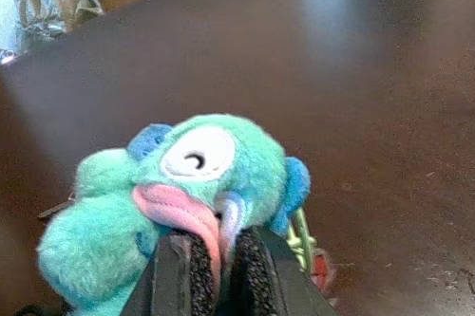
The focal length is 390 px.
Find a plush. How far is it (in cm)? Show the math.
Location: (209, 176)
Endpoints: (62, 296), (279, 145)
Span in the image = sqrt((279 - 62)**2 + (296 - 145)**2) = 264 px
Actual span ~ 7.5 cm
Depth = focal length * actual span / span in the image = 390 * 7.5 / 264 = 11.1 cm
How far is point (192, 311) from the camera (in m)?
0.075
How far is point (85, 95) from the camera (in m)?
0.459
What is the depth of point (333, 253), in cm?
19.1
